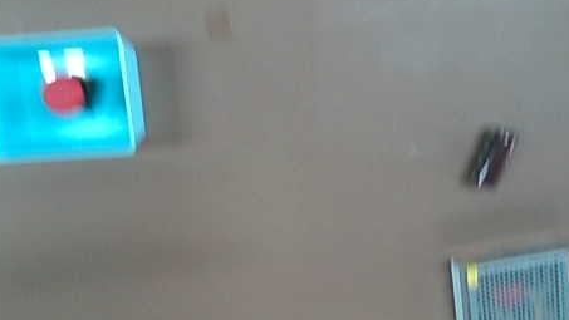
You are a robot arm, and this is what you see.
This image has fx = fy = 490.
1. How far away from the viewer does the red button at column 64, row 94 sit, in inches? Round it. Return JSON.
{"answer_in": 18}
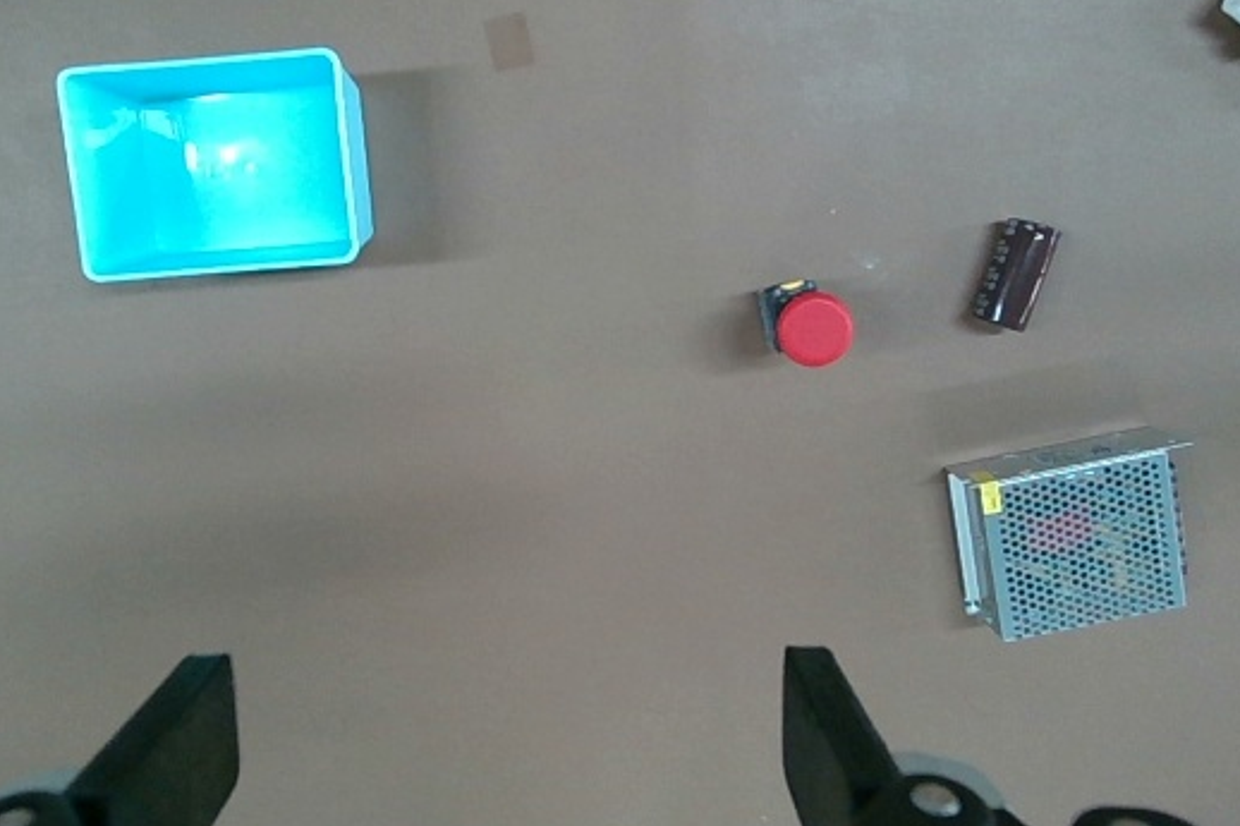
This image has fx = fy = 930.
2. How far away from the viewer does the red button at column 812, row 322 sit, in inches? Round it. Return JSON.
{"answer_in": 19}
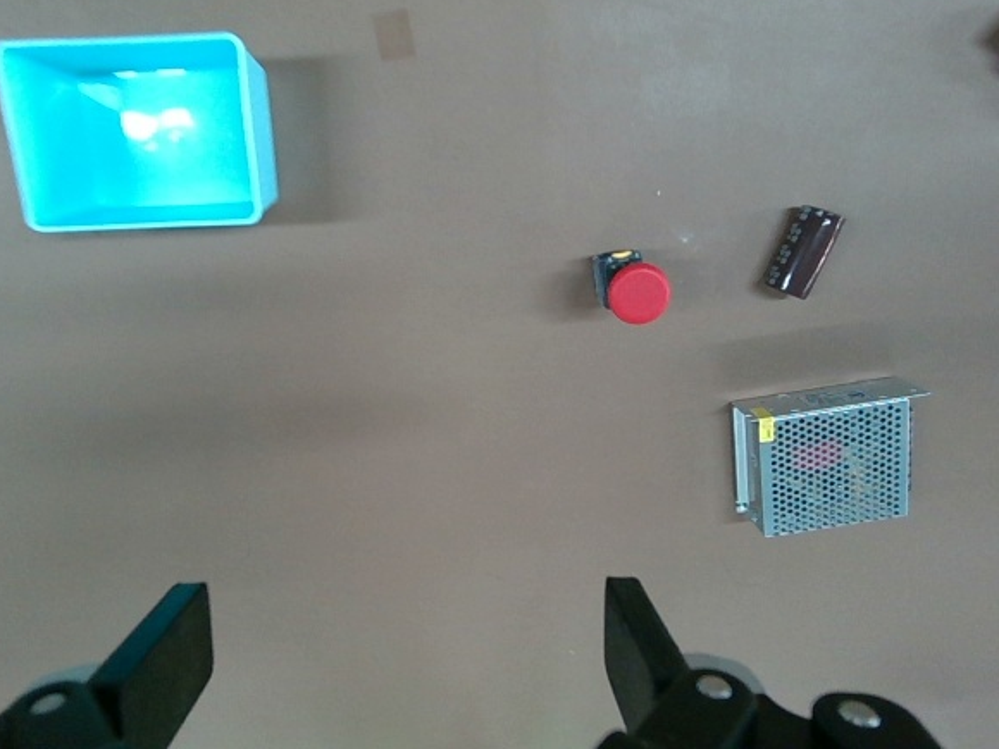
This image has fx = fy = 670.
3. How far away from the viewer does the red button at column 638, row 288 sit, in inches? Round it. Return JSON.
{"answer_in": 16}
